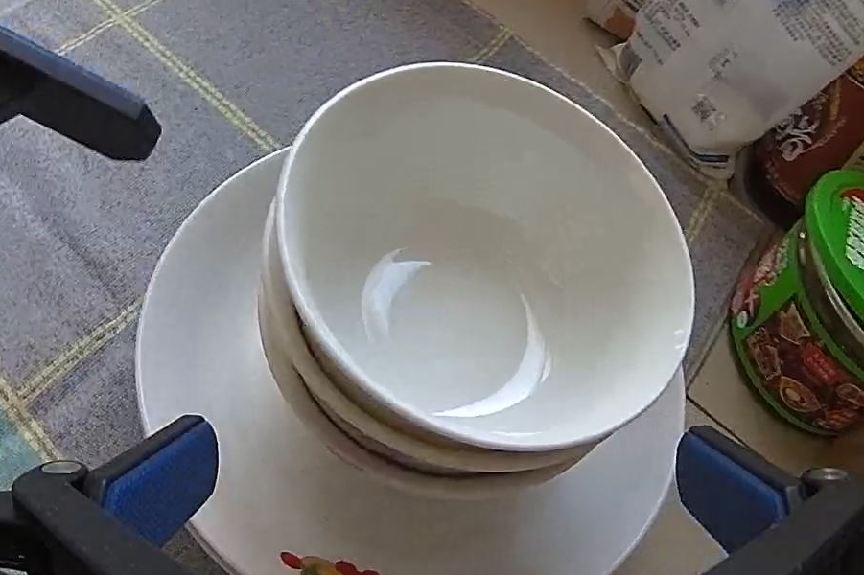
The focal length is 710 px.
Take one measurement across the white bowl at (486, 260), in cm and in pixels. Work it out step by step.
True span ≈ 10.5 cm
Edge pixels: (304, 127), (663, 388)
Span in pixels = sqrt((663 - 304)^2 + (388 - 127)^2) = 444 px
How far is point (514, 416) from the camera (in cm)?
18.2
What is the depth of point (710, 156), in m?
0.350
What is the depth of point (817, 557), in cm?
7.0
